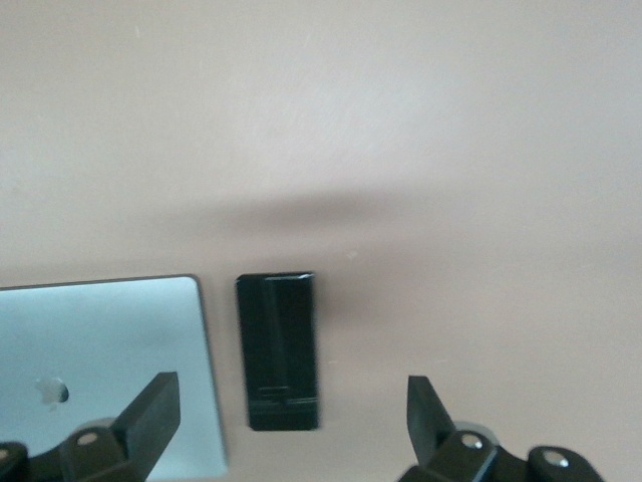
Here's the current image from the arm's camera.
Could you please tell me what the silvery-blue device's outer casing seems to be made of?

Metal, probably aluminium.

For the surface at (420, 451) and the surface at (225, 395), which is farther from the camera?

surface at (225, 395)

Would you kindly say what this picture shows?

It shows a robot gripper's two black fingers over a pale surface holding a silvery device with a logo and a dark, phone-like object.

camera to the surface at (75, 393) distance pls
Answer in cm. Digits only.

37.1

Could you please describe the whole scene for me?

A silvery-blue device with an Apple-style logo lies at the left on a plain, pale surface, with a glossy black rectangular object that looks like a phone beside it. Two black gripper fingers with metal screws reach in from the bottom edge. The rest of the surface is mostly empty, with soft shadows and a gentle sheen.

